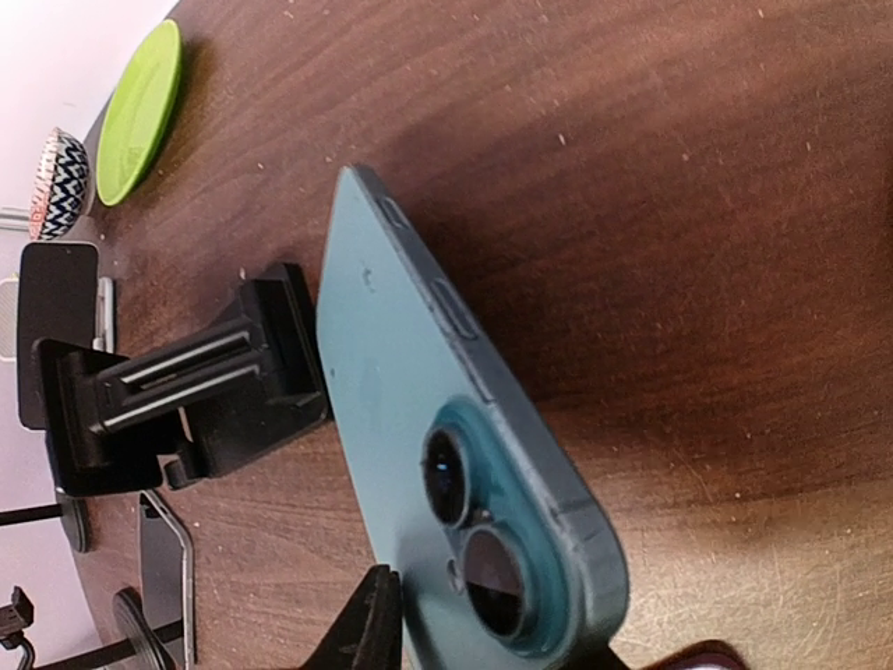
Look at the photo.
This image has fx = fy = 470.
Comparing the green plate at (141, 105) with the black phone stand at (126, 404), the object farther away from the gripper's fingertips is the green plate.
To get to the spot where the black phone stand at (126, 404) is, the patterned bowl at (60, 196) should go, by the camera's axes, 8.8 inches right, 5.9 inches down and 6.2 inches back.
